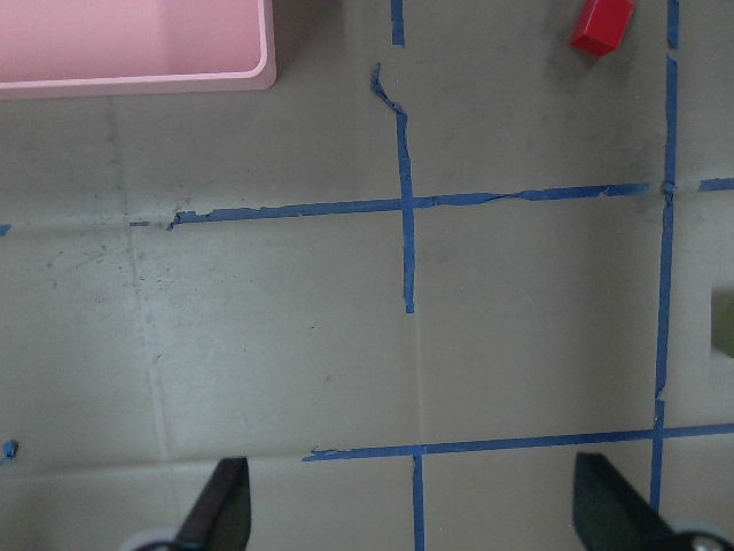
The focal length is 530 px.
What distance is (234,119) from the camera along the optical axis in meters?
0.466

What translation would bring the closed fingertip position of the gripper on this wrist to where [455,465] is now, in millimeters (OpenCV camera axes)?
(74, 130, 369)

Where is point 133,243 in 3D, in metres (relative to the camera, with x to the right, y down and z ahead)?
(-0.214, -0.029, 0.483)

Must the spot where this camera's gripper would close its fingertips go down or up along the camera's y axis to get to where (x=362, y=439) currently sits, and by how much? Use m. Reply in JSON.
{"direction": "down", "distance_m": 0.102}

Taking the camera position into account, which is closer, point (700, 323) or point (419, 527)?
point (700, 323)

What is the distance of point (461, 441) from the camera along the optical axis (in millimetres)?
524

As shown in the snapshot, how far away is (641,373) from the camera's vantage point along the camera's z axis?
0.515 meters

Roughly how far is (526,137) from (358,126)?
14.9 centimetres

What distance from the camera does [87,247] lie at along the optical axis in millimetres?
483

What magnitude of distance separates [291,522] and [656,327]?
1.329 feet

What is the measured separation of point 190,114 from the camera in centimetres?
46.4

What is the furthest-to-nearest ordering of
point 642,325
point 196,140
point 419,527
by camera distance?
point 419,527
point 642,325
point 196,140

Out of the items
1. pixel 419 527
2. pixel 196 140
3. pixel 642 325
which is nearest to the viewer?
pixel 196 140

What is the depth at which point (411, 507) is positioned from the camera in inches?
21.12

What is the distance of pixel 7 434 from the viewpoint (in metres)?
0.515

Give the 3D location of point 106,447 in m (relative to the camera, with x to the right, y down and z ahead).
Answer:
(-0.257, 0.167, 0.519)

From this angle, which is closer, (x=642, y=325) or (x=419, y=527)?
(x=642, y=325)

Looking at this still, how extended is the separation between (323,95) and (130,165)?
0.182 metres

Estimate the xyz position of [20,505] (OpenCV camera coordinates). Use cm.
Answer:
(-34.9, 23.0, 52.9)

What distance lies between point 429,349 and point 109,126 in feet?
1.147

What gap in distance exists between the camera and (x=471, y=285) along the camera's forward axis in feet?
1.627

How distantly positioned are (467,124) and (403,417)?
280mm

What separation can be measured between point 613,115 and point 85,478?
60.4cm

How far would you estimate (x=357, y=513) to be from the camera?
0.536 metres

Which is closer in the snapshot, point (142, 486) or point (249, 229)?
point (249, 229)

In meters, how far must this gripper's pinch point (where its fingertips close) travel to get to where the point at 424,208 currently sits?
0.345

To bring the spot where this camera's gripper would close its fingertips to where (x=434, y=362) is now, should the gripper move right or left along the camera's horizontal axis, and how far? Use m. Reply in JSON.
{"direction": "right", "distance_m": 0.050}
